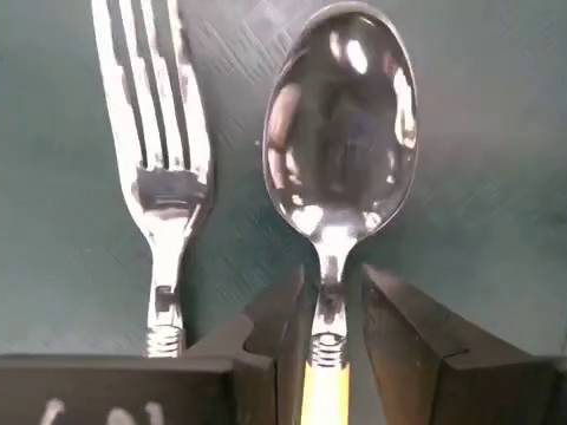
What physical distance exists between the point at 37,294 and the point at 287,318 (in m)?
0.092

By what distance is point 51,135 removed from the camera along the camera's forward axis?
113 millimetres

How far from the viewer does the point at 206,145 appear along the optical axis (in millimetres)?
111

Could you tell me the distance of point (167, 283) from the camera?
4.63 inches

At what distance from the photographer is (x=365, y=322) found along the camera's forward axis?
98mm

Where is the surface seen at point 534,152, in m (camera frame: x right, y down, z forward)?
(0.075, -0.018, 0.111)

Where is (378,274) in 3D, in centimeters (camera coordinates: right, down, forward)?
(2.4, 1.5, 9.4)

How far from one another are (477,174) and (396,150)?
0.096ft

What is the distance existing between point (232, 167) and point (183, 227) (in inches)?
0.90

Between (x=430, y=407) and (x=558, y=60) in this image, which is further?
(x=558, y=60)

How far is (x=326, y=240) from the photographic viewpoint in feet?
0.354

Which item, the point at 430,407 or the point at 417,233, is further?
the point at 417,233

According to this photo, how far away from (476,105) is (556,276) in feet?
0.197

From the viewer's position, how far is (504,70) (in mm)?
107

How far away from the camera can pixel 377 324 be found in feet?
0.286

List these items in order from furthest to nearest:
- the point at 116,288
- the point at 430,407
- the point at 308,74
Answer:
the point at 116,288, the point at 308,74, the point at 430,407

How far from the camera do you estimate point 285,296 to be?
8.2cm

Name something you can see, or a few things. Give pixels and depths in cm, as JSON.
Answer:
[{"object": "spoon", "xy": [339, 131], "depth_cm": 10.3}, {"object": "tray", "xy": [21, 237], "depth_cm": 11.8}]
